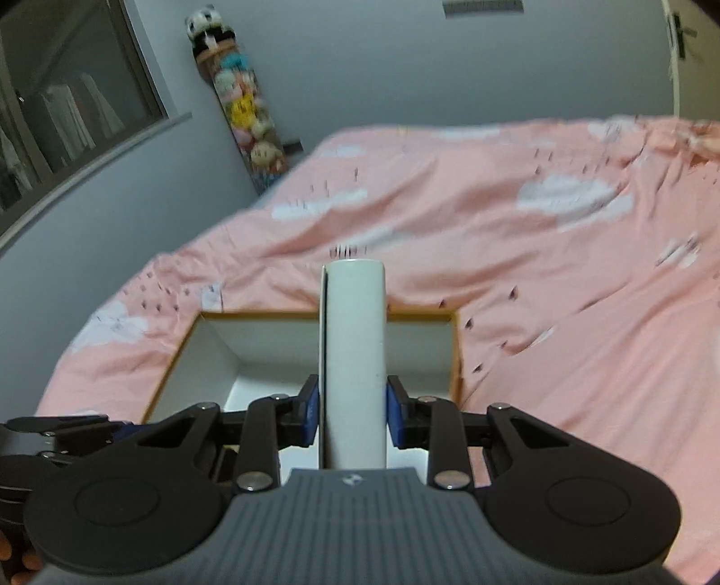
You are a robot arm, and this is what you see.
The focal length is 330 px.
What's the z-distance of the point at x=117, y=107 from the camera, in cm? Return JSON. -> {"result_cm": 122.8}
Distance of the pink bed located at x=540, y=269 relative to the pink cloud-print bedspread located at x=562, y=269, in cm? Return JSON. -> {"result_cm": 3.7}
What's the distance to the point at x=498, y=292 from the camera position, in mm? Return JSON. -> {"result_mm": 403}
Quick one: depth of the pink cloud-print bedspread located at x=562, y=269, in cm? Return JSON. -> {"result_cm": 41.3}
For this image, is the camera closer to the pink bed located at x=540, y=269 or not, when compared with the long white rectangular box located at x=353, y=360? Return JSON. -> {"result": false}
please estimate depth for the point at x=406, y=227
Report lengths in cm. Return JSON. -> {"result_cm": 54.5}
